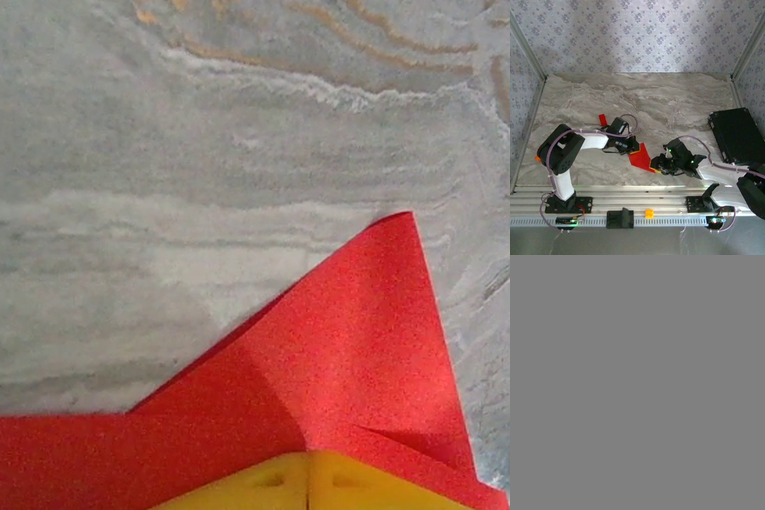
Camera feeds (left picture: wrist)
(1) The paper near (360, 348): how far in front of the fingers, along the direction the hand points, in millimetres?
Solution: 9
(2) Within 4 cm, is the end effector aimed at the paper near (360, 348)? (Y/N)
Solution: Y
